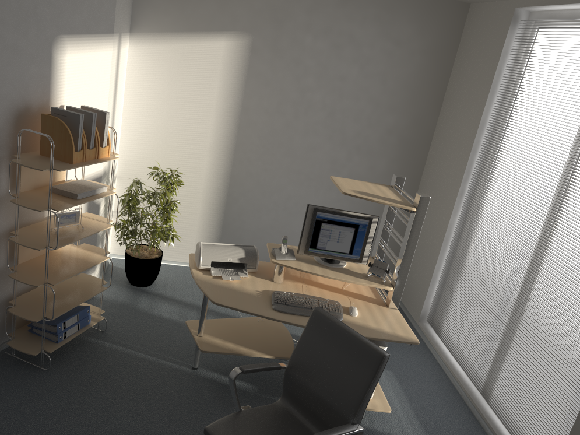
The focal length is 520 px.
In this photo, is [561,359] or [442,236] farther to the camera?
[442,236]

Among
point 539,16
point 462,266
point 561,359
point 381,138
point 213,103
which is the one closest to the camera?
point 561,359

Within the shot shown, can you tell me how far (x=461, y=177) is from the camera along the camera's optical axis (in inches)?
179

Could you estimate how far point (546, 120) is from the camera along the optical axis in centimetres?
383

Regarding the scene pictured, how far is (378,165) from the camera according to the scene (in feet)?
17.2

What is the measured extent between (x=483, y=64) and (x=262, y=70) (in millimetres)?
1945

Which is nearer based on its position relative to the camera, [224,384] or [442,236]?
[224,384]

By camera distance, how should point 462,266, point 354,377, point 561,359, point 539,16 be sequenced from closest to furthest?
point 354,377, point 561,359, point 539,16, point 462,266

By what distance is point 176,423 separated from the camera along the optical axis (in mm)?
3197

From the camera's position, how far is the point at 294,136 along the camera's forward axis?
5.00 meters

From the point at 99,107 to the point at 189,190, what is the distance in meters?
1.41

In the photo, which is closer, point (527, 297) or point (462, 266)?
point (527, 297)

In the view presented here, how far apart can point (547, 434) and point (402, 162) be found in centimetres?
283

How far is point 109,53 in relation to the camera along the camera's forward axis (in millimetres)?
3759

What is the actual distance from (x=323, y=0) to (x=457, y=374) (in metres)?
3.43

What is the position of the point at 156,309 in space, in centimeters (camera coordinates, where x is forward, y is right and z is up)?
(440, -113, -78)

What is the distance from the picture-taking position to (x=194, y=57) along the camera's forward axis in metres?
4.63

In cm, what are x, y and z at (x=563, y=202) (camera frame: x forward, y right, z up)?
(354, 188, 10)

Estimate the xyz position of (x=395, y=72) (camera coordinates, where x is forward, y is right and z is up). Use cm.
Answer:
(493, 101, 139)

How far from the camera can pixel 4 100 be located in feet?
9.89

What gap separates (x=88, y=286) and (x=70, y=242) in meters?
0.62

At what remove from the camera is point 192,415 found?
3.29 metres

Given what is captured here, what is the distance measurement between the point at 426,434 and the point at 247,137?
298 cm
